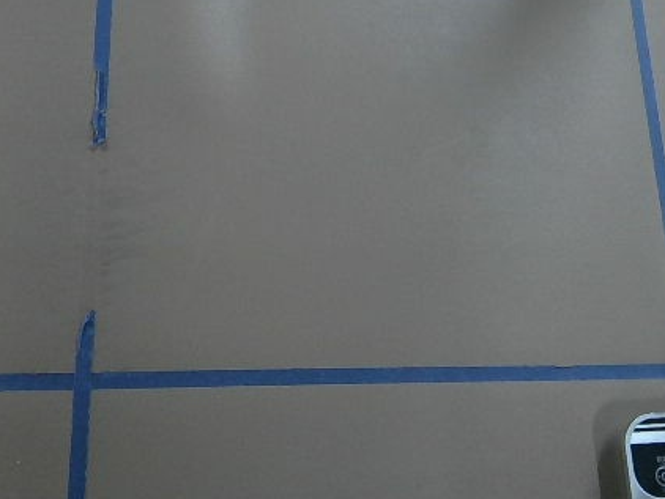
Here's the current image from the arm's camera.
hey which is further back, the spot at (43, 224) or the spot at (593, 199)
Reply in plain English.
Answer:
The spot at (593, 199) is further away.
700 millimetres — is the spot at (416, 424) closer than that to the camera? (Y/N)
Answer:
Y
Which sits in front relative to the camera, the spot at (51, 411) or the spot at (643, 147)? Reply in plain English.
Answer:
The spot at (51, 411) sits closer.
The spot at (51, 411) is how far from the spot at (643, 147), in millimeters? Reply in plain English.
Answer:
roughly 441 millimetres
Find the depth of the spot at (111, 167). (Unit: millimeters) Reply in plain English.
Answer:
About 464 millimetres.
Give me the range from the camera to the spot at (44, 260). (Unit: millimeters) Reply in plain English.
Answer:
Its depth is about 444 millimetres.
